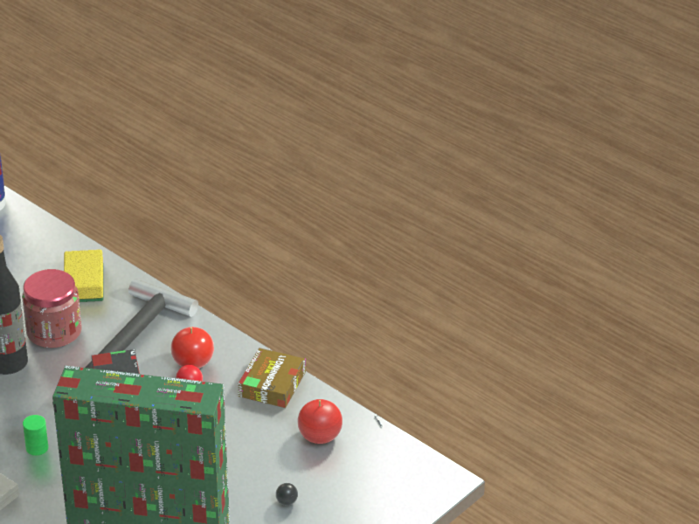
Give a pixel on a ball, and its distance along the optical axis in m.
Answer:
(287, 493), 2.834 m

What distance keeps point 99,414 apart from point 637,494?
1.530 meters

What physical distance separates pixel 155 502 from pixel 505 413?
1446 millimetres

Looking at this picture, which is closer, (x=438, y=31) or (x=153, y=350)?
(x=153, y=350)

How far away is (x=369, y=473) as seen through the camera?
2904mm

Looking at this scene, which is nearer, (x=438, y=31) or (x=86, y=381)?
(x=86, y=381)

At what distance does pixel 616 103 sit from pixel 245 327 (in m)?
1.177

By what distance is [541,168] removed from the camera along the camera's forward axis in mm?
4680

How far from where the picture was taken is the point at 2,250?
9.664 ft

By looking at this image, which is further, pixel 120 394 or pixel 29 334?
pixel 29 334

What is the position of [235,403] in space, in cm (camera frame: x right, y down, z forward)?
(-16.6, 20.6, 301.6)

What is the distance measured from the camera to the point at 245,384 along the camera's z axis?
3007 millimetres

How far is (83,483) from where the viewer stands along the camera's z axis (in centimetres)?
271.0

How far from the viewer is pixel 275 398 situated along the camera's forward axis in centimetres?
300.2

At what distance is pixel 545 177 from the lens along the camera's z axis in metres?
4.651

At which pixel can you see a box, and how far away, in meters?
[272, 377], 3.019 meters

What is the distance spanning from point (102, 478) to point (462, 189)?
6.720ft

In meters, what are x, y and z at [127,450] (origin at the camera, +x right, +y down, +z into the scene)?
(-0.286, 0.242, 2.658)

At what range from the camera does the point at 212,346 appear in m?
3.059
